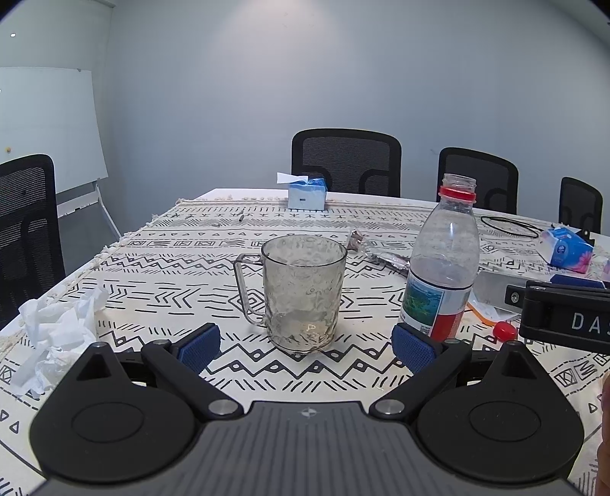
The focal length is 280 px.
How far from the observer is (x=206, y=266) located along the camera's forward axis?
1.418ft

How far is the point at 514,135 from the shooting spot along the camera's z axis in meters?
1.471

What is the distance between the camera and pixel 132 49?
1432mm

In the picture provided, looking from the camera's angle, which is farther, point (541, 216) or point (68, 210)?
point (541, 216)

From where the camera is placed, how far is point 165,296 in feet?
1.135

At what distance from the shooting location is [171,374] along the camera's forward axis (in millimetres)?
74

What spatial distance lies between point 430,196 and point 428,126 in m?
0.475

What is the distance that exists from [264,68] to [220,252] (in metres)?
1.633

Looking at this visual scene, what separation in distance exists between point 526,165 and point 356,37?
4.909ft

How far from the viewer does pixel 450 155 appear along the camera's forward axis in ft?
3.831

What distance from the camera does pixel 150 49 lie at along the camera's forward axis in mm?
1449

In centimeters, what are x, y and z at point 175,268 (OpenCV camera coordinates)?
(-21.1, 1.1, 42.0)

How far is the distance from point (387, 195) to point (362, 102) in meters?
0.858

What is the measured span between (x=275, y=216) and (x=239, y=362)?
499 mm

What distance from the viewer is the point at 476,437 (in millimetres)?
44

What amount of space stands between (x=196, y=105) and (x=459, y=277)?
78.48 inches

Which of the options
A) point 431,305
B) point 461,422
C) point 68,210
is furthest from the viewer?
point 68,210

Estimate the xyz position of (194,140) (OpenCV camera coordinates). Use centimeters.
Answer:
(-77.6, -83.2, 171.8)

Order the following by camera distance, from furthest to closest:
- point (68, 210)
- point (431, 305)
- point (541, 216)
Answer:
point (541, 216) → point (68, 210) → point (431, 305)

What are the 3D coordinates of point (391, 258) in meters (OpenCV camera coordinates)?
(0.135, -0.005, 0.444)

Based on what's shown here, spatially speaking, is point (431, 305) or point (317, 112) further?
point (317, 112)

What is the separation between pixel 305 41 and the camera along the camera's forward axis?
1.449 m

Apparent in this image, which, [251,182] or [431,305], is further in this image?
[251,182]
